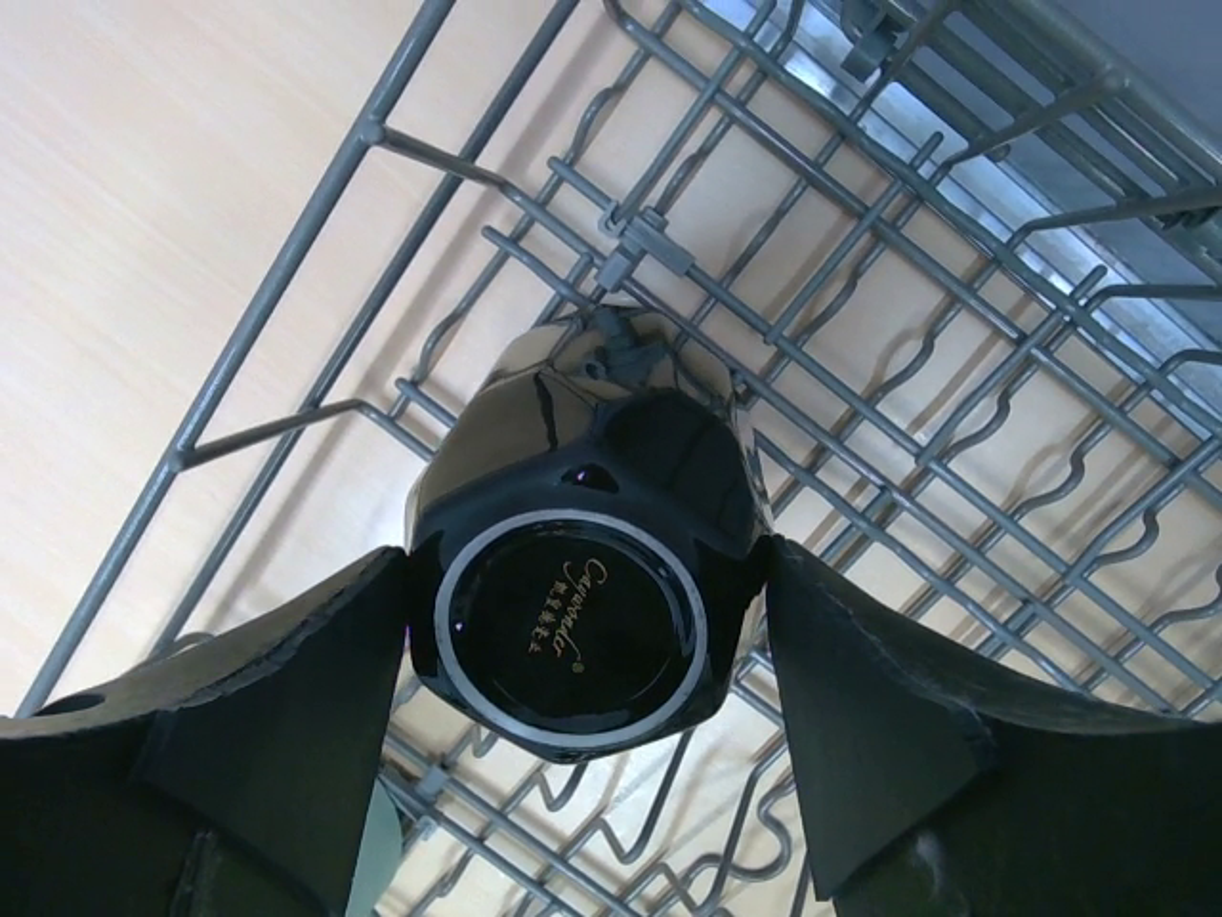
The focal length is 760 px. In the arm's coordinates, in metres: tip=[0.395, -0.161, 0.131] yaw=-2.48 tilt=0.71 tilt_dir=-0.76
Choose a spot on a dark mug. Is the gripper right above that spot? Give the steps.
Dark mug: pixel (573, 621)
Going straight down, the gripper lands at: (588, 561)
Gap right in the picture ≈ 0.001 m
Gap up in the picture ≈ -0.004 m
Picture right, in the arm's axes = (cos(yaw), sin(yaw)) = (cos(-2.48), sin(-2.48)) = (-0.789, -0.614)
Picture up, in the arm's axes = (-sin(yaw), cos(yaw)) = (0.614, -0.789)
Move = gap right × picture right + gap up × picture up = 0.001 × (-0.789, -0.614) + (-0.004) × (0.614, -0.789) = (-0.003, 0.003) m
New position = tip + move = (0.395, -0.161) + (-0.003, 0.003) = (0.392, -0.158) m
Distance to move = √((-0.003)² + 0.003²) = 0.004 m
Lined up (within 0.02 m)? 0.004 < 0.02, so yes
